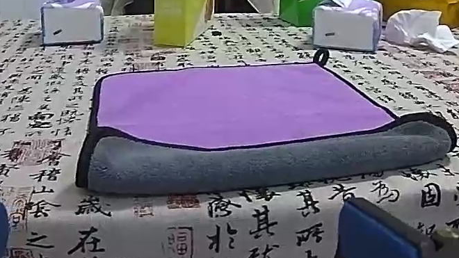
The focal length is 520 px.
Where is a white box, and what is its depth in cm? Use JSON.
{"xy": [71, 17], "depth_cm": 81.7}
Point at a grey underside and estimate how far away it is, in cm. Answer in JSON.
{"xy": [125, 165], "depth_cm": 34.5}
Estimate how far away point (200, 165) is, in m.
0.357
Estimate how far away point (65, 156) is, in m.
0.420
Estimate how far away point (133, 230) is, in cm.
33.0
